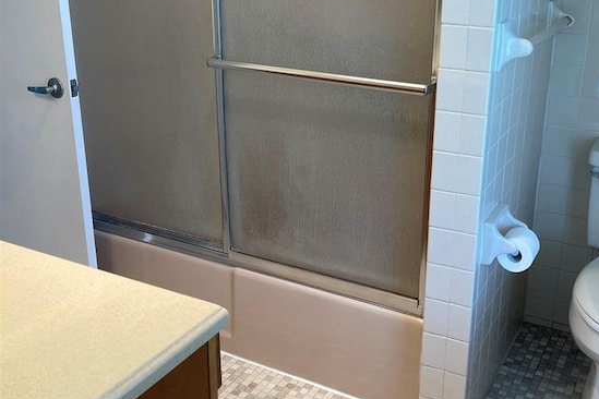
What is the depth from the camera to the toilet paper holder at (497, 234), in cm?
183.0
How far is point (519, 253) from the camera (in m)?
1.843
